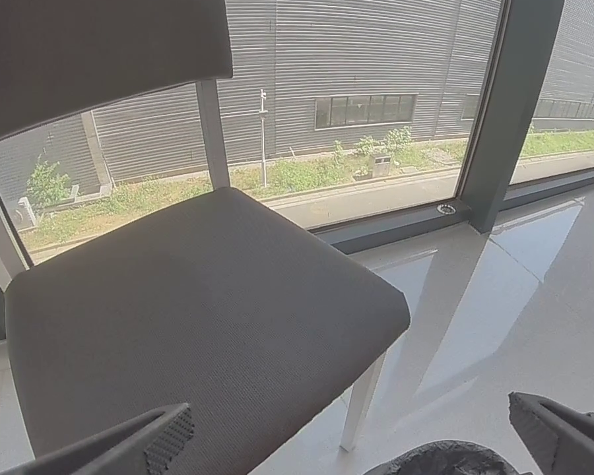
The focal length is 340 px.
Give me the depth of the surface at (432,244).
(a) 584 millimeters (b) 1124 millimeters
b
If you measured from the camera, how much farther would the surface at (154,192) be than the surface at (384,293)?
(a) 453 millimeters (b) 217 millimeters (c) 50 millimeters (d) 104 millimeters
a
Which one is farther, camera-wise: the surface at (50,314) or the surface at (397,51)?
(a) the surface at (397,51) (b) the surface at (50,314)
a
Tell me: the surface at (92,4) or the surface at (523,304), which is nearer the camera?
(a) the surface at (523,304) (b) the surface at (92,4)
b
